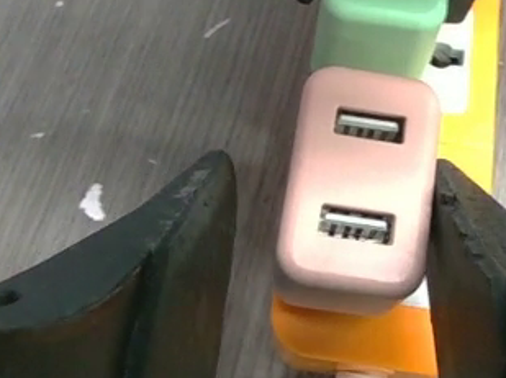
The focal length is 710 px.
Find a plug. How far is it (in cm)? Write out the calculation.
Pixel: (361, 185)
Edges: (343, 311), (376, 74)
Span in pixels = sqrt((376 - 343)**2 + (311 - 74)**2) = 239 px
Real span ~ 4.2 cm
Distance from the camera = focal length * real span / span in pixels = 710 * 4.2 / 239 = 12.5 cm
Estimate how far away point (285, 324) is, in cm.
15.2
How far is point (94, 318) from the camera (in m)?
0.065
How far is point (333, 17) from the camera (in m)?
0.143
